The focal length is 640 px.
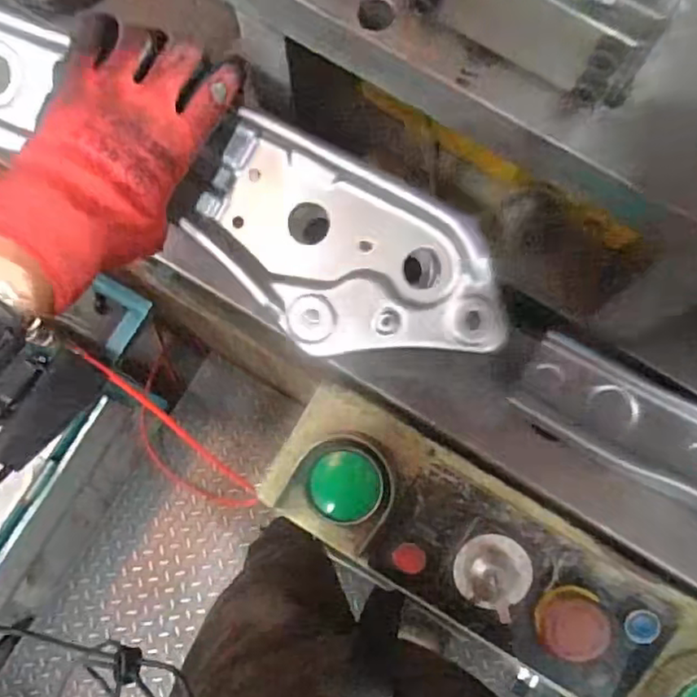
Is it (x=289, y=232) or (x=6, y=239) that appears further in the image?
(x=289, y=232)

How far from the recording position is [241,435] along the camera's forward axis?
133.2 cm

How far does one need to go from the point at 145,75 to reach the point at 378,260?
16.5 centimetres

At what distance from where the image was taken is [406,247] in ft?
1.333

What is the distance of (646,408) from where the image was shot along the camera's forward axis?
54.6cm

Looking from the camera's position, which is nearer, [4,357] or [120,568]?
[4,357]

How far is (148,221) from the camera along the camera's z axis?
14.34 inches

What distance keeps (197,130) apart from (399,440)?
319mm

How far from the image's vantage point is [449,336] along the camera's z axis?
402mm

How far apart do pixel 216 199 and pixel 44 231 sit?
4.65 inches

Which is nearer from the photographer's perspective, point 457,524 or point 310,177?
point 310,177

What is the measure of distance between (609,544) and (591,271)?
238 mm

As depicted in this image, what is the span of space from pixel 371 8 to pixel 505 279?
0.257 m

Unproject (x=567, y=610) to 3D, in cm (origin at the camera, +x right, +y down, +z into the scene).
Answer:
(18.8, 22.8, 53.0)

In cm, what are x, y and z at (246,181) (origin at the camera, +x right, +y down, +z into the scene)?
(-6.5, -10.0, 41.7)

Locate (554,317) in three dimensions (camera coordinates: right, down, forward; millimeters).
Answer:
(175, -21, 560)

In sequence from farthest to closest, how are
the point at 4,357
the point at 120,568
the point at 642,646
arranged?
the point at 120,568 → the point at 642,646 → the point at 4,357

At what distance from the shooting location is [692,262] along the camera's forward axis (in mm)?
499

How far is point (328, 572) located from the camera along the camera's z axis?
78.7 centimetres

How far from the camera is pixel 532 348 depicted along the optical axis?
0.569 m

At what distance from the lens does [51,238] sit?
1.065 feet

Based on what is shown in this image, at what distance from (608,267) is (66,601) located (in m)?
1.201

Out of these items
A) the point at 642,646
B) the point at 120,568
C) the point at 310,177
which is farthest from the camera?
the point at 120,568
